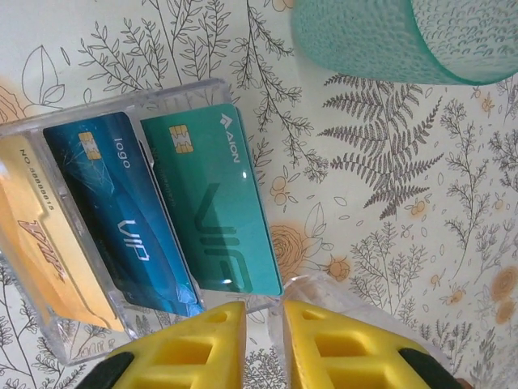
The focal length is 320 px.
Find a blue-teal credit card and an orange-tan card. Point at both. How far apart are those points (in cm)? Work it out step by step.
Blue-teal credit card: pixel (98, 151), depth ≈ 12.2 cm
Orange-tan card: pixel (49, 258), depth ≈ 14.1 cm
Offset across the image ≈ 5.6 cm
Depth offset = 14.1 − 12.2 = 1.9 cm
Distance = √(offset across the image² + depth offset²) = √(5.6² + 1.9²) = 5.9 cm
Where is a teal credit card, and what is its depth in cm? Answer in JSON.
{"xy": [204, 173], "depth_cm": 12.8}
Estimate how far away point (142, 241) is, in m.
0.135
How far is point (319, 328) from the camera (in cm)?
7.2
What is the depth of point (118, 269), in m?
0.154
